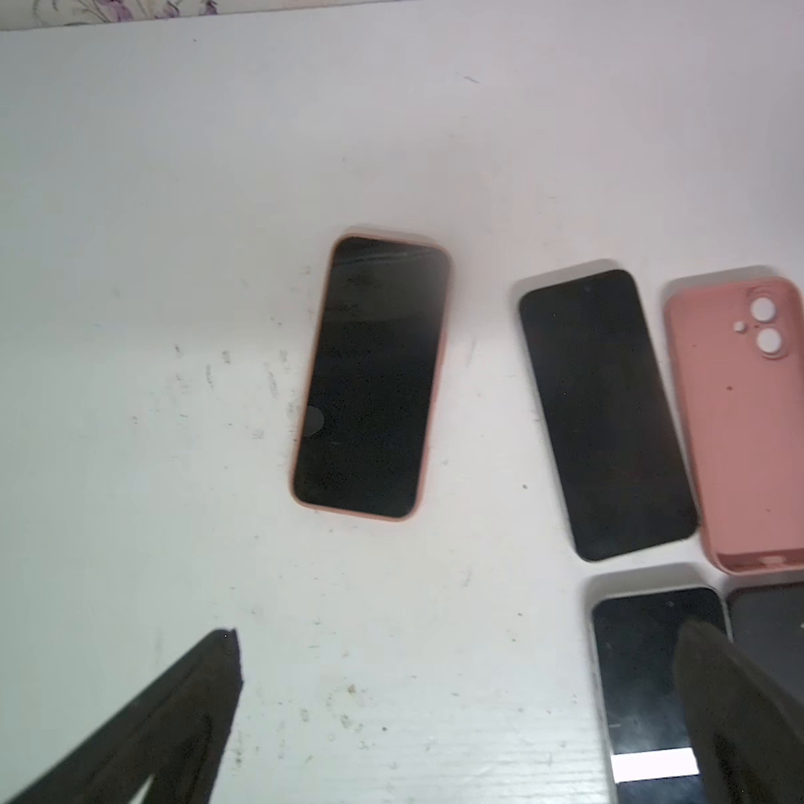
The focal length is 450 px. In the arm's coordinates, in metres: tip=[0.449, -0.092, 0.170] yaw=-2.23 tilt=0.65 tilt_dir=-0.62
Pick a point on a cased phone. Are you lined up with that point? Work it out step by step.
Cased phone: at (371, 376)
Spot straight below the gripper: (472, 549)
Offset right in the image ≈ -0.056 m
Offset up in the image ≈ 0.089 m
Image right, in the arm's axes = (cos(yaw), sin(yaw)) = (cos(-2.23), sin(-2.23)) = (-0.612, -0.790)
Image up, in the arm's axes = (-sin(yaw), cos(yaw)) = (0.790, -0.612)
Move = offset right × image right + offset up × image up = -0.056 × (-0.612, -0.790) + 0.089 × (0.790, -0.612) = (0.105, -0.010) m
Target = tip + move = (0.449, -0.092) + (0.105, -0.010) = (0.554, -0.102) m
Distance to move = √(0.105² + (-0.010)²) = 0.105 m
Lined up (within 0.02 m)? 0.105 ≥ 0.02, so no
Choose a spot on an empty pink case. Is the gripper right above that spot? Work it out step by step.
Empty pink case: at (753, 417)
Spot straight below the gripper: (472, 549)
Offset right in the image ≈ 0.161 m
Offset up in the image ≈ 0.068 m
Image right, in the arm's axes = (cos(yaw), sin(yaw)) = (cos(-2.23), sin(-2.23)) = (-0.612, -0.790)
Image up, in the arm's axes = (-sin(yaw), cos(yaw)) = (0.790, -0.612)
Move = offset right × image right + offset up × image up = 0.161 × (-0.612, -0.790) + 0.068 × (0.790, -0.612) = (-0.045, -0.169) m
Target = tip + move = (0.449, -0.092) + (-0.045, -0.169) = (0.404, -0.261) m
Distance to move = √((-0.045)² + (-0.169)²) = 0.175 m
Lined up (within 0.02 m)? 0.175 ≥ 0.02, so no
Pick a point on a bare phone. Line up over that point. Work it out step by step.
Bare phone: at (606, 410)
Spot straight below the gripper: (472, 549)
Offset right in the image ≈ 0.075 m
Offset up in the image ≈ 0.071 m
Image right, in the arm's axes = (cos(yaw), sin(yaw)) = (cos(-2.23), sin(-2.23)) = (-0.612, -0.790)
Image up, in the arm's axes = (-sin(yaw), cos(yaw)) = (0.790, -0.612)
Move = offset right × image right + offset up × image up = 0.075 × (-0.612, -0.790) + 0.071 × (0.790, -0.612) = (0.010, -0.103) m
Target = tip + move = (0.449, -0.092) + (0.010, -0.103) = (0.459, -0.195) m
Distance to move = √(0.010² + (-0.103)²) = 0.103 m
Lined up already (within 0.02 m)? 0.103 ≥ 0.02, so no
